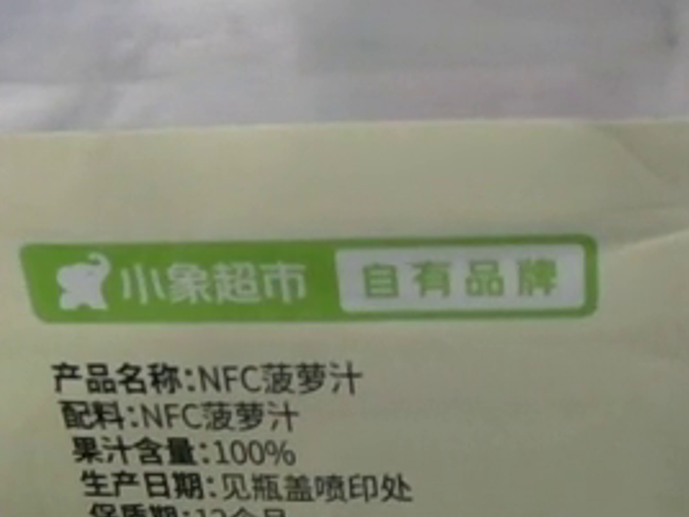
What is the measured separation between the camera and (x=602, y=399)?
0.058 meters

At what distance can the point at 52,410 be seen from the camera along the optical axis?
6.7 cm

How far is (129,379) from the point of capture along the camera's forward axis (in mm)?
64

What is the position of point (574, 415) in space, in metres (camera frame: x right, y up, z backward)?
(0.014, -0.009, -0.059)

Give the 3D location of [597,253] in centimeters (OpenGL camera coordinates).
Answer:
(1.4, 0.0, -5.5)

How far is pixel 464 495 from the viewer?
0.205ft

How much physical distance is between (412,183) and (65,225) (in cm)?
2.1

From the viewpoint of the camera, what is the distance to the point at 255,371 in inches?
2.45

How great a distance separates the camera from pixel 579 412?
59 millimetres

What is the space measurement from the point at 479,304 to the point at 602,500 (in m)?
0.015

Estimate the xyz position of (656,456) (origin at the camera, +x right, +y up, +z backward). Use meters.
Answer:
(0.019, -0.012, -0.059)

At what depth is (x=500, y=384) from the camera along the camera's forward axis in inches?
2.33

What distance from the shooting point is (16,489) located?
7.0 cm

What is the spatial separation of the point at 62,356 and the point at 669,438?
0.037 metres

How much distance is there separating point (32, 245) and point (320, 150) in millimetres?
19

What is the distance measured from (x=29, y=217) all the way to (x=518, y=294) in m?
0.029

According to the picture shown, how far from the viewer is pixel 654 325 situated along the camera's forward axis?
5.6cm
